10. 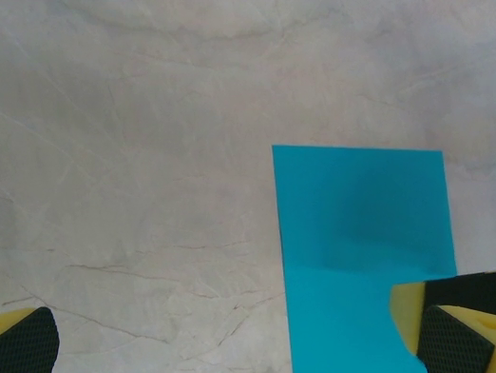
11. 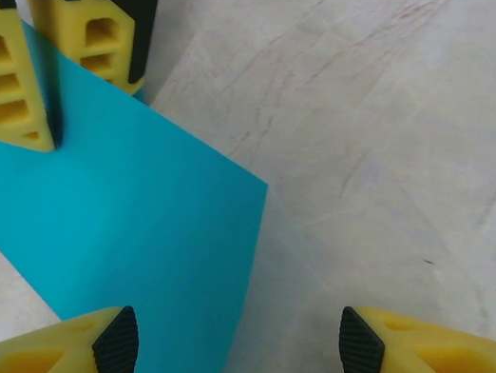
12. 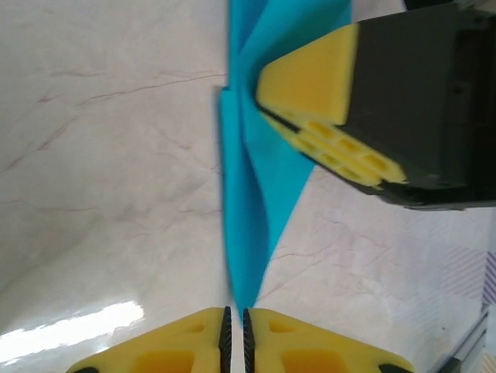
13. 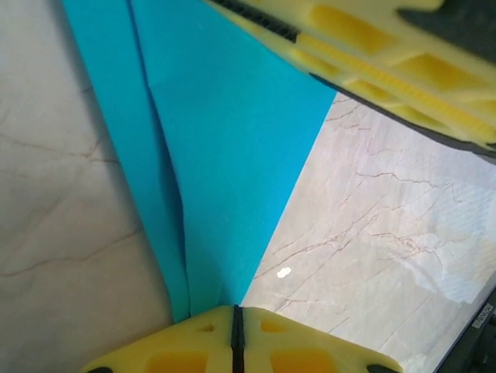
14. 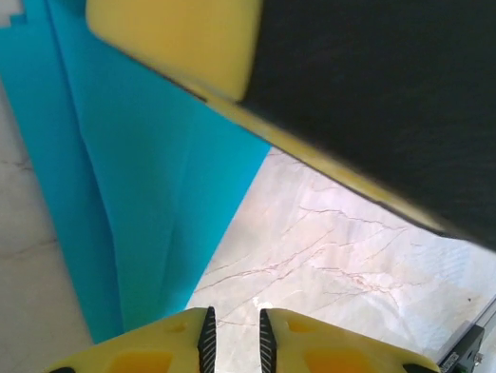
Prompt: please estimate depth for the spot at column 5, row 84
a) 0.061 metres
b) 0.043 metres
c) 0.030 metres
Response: a

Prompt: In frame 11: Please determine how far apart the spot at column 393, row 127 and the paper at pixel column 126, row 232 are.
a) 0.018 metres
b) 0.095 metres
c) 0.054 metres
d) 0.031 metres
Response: b

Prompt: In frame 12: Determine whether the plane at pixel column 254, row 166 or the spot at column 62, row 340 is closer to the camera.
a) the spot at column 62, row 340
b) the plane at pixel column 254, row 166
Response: a

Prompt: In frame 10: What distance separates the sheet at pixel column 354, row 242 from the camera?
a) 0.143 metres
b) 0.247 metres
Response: b

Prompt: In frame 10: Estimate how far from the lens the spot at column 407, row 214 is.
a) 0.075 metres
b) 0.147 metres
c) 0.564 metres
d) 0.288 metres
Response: d

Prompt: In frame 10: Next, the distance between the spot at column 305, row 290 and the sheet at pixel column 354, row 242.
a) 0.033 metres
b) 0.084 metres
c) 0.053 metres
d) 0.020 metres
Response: c

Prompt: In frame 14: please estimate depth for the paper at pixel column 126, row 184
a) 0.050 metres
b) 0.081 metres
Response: b

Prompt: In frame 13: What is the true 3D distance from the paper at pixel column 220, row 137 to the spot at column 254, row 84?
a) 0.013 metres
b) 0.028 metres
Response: a

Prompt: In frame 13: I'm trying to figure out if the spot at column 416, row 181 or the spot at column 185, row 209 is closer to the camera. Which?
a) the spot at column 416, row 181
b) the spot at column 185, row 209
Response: b

